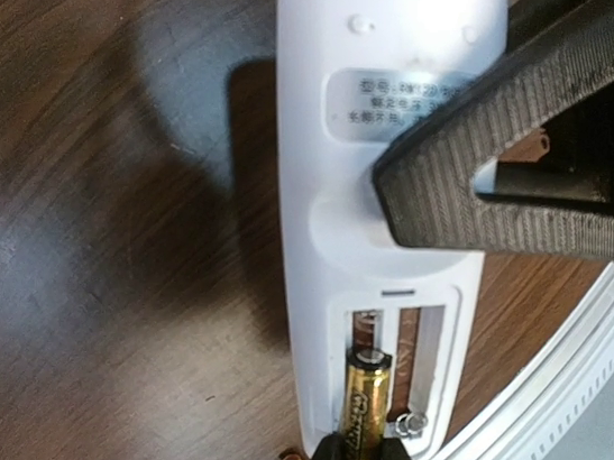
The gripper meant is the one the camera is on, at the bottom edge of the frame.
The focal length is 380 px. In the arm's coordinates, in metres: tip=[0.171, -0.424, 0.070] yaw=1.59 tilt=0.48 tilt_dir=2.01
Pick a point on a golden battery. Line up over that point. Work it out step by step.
Golden battery: pixel (368, 364)
Spot straight below the gripper: (361, 452)
Gap right in the picture: about 0.000 m
Gap up in the picture: about 0.031 m
Picture right, in the arm's axes = (cos(yaw), sin(yaw)) = (cos(1.59), sin(1.59)) = (-0.019, 1.000)
Picture up, in the arm's axes = (-sin(yaw), cos(yaw)) = (-1.000, -0.019)
Move = gap right * picture right + gap up * picture up = 0.000 * (-0.019, 1.000) + 0.031 * (-1.000, -0.019) = (-0.031, -0.001) m
New position = tip + move = (0.171, -0.424) + (-0.031, -0.001) = (0.140, -0.425) m
Distance to move = sqrt((-0.031)^2 + (-0.001)^2) = 0.031 m
Lined up before the move (within 0.02 m)? 0.031 >= 0.02, so no
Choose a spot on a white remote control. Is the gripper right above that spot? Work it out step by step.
White remote control: pixel (376, 49)
Spot straight below the gripper: (361, 452)
Gap right in the picture: about -0.006 m, after correcting for the viewing angle (in raw pixels, the point is right of the landing spot)
Gap up in the picture: about 0.092 m
Picture right, in the arm's axes = (cos(yaw), sin(yaw)) = (cos(1.59), sin(1.59)) = (-0.019, 1.000)
Picture up, in the arm's axes = (-sin(yaw), cos(yaw)) = (-1.000, -0.019)
Move = gap right * picture right + gap up * picture up = -0.006 * (-0.019, 1.000) + 0.092 * (-1.000, -0.019) = (-0.092, -0.008) m
New position = tip + move = (0.171, -0.424) + (-0.092, -0.008) = (0.079, -0.432) m
Distance to move = sqrt((-0.092)^2 + (-0.008)^2) = 0.092 m
Lined up (within 0.02 m)? 0.092 >= 0.02, so no
